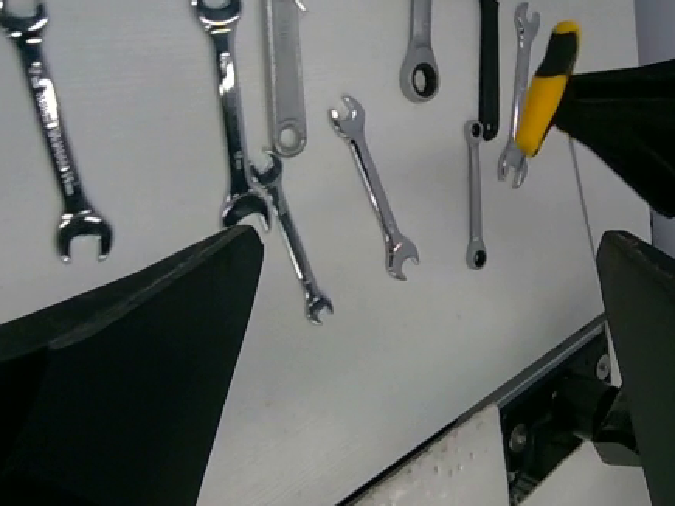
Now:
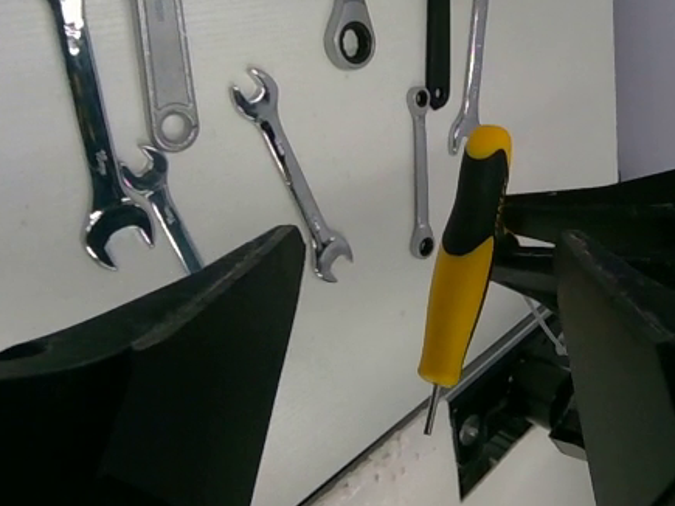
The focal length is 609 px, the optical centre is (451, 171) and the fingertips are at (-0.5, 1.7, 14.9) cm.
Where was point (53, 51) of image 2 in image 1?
[211, 75]
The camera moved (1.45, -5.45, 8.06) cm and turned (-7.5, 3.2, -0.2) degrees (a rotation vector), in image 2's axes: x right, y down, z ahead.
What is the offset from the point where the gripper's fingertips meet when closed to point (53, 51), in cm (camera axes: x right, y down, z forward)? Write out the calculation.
Same point in image 1: (211, 75)
Lens distortion: small
Corrected for the turn = (211, 75) rotated by (7.5, -3.2, 0.2) degrees = (163, -13)
Shift in x = 163 - 53 = 110 px
Pixels from centre = 163 - 451 = -288 px
Depth = (focal length · move right - pixels from centre · move ahead) / shift = (609 · 1.45 - (-288) · 8.06) / 110 = (883.05 - (-2321.28)) / 110 = 3204.33 / 110 = 29.1 cm
Right of the camera ≈ -19.3 cm
Down from the camera ≈ -5.8 cm
Offset = (right, down, depth) - fingertips = (-19.3, -5.8, 29.1) - (-0.5, 1.7, 14.9) = (-18.8, -7.5, 14.2) cm
Between the fingers? no
